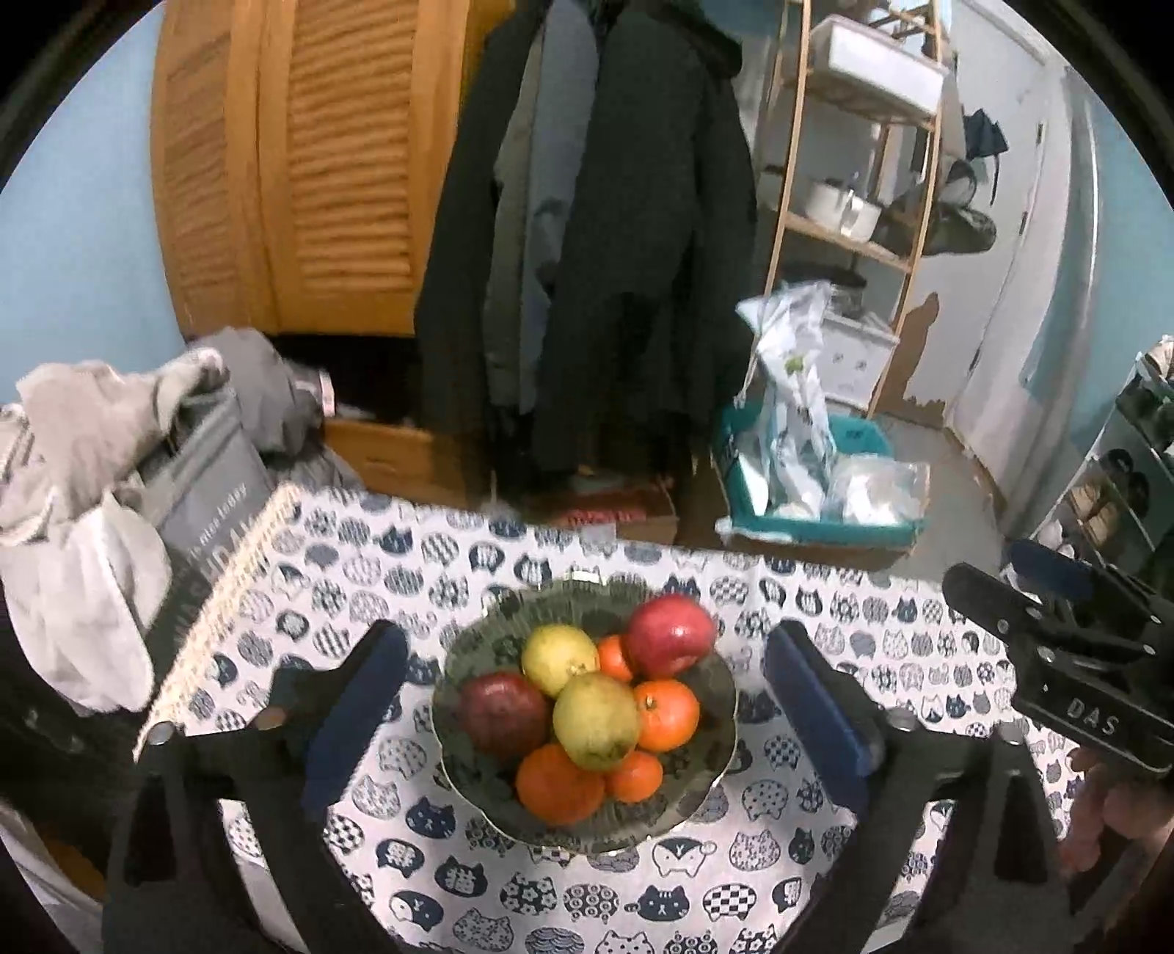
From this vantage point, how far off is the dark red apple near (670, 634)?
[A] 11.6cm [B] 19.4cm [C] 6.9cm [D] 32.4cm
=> D
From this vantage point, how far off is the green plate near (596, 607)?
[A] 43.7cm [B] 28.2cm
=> A
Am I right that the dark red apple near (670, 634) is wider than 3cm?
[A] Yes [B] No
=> A
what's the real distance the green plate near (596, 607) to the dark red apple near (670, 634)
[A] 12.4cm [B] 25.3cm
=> A
